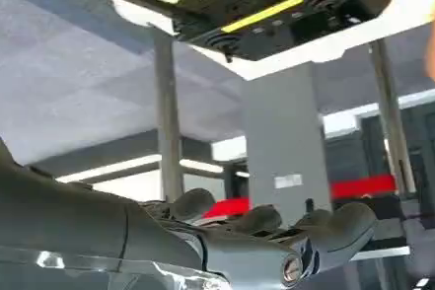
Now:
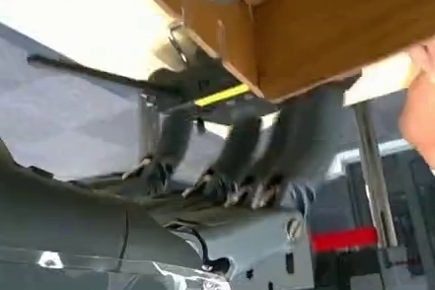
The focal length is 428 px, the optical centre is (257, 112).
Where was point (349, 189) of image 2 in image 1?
[364, 143]
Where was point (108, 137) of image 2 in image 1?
[123, 95]
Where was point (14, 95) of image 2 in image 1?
[29, 53]
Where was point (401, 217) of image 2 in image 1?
[416, 172]
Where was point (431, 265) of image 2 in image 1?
out of view
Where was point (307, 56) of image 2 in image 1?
out of view
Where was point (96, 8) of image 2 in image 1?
out of view
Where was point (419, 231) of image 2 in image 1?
[434, 185]
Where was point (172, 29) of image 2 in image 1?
out of view
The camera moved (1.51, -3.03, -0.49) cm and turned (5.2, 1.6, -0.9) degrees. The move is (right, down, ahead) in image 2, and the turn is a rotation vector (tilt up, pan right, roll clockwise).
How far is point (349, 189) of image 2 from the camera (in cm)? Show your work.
Same point in image 1: (364, 143)
Lens distortion: small
Corrected for the turn = (364, 143) rotated by (-5.2, -1.6, 0.9) degrees = (352, 184)
Parallax in y = 184 - 189 = -5 px, too small to triangulate
Depth by eye ≈ 350.4 cm
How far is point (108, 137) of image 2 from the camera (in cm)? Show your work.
Same point in image 1: (123, 95)
Lens distortion: small
Corrected for the turn = (123, 95) rotated by (-5.2, -1.6, 0.9) degrees = (110, 132)
Parallax in y = 132 - 137 = -5 px, too small to triangulate
Depth by eye ≈ 259.0 cm
